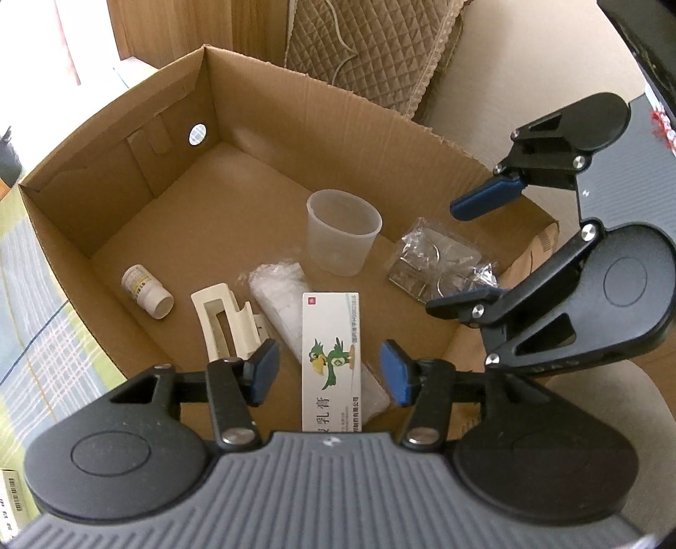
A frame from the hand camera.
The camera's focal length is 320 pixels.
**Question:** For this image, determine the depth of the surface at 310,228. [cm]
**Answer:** The surface at 310,228 sits about 23.2 cm away.

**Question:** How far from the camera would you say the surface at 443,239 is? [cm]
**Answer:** The camera is 22.6 cm from the surface at 443,239.

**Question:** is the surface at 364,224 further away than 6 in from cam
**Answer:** Yes

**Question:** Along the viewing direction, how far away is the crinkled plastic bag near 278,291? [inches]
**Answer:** I'd estimate 9.6 in.

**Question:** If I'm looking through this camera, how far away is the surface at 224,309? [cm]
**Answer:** Its depth is about 22.5 cm.

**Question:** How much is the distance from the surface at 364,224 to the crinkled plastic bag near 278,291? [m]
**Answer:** Estimated: 0.084 m.

